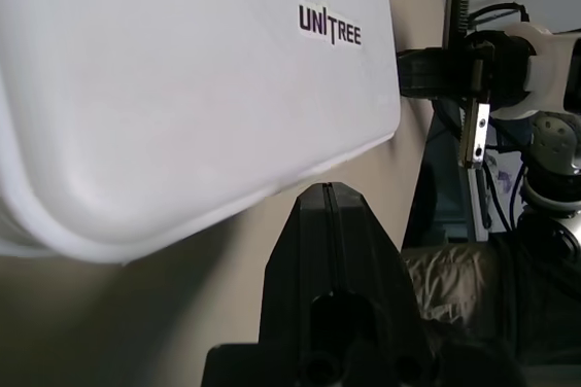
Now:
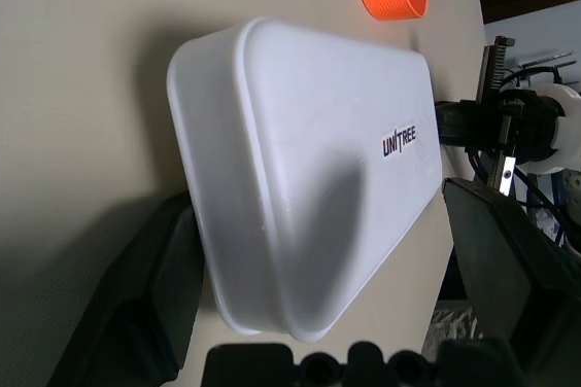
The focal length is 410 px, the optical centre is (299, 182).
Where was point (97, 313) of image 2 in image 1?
on the gripper
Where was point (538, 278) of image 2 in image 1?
on the gripper
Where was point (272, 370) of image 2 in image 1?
on the gripper
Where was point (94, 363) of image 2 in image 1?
on the gripper
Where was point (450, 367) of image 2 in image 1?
on the gripper
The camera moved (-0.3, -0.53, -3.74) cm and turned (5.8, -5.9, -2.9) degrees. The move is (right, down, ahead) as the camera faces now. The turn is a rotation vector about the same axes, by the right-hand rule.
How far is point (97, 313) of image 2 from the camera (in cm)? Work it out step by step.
In image 1: it moves with the camera, so can't triangulate
Estimated depth ≈ 7.5 cm
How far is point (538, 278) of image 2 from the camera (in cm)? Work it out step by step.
In image 1: it moves with the camera, so can't triangulate
Estimated depth ≈ 7.7 cm
